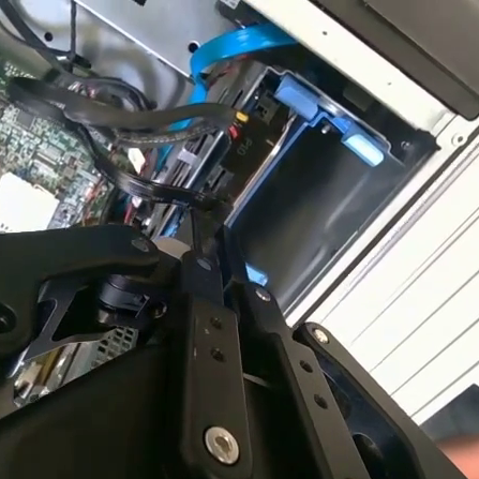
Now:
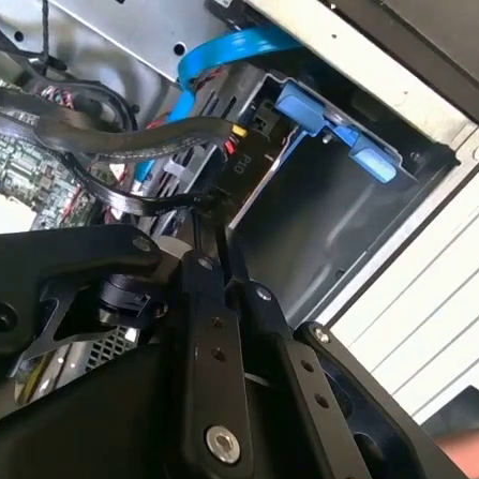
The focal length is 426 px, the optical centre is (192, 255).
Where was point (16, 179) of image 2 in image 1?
[42, 168]
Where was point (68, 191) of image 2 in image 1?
[89, 180]
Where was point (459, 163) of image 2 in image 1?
[439, 148]
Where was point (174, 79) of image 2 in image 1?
[188, 75]
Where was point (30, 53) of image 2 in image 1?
[58, 51]
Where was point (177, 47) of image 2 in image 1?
[191, 45]
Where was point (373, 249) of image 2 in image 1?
[363, 228]
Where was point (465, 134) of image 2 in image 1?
[444, 122]
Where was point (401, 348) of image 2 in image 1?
[405, 342]
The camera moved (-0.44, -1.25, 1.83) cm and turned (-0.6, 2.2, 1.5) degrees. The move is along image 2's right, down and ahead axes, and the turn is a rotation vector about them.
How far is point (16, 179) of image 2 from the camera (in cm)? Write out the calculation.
Same point in image 1: (42, 168)
Lens distortion: small
Without the rotation = (42, 168) rotated by (0.6, -2.2, -1.5) degrees = (21, 166)
Shift in y = 166 - 179 = -13 px
Pixels from centre = 166 - 255 = -89 px
Depth = (focal length * move down - pixels from centre * move ahead) / shift = (426 * (-1.25) - (-89) * 1.83) / (-13) = (-532.5 - (-162.87)) / (-13) = -369.63 / (-13) = 28.4 cm
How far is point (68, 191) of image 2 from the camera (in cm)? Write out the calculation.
Same point in image 1: (89, 180)
Lens distortion: small
Without the rotation = (89, 180) rotated by (0.6, -2.2, -1.5) degrees = (69, 178)
Shift in y = 178 - 191 = -13 px
Pixels from centre = 178 - 255 = -77 px
Depth = (focal length * move down - pixels from centre * move ahead) / shift = (426 * (-1.25) - (-77) * 1.83) / (-13) = (-532.5 - (-140.91)) / (-13) = -391.59 / (-13) = 30.1 cm
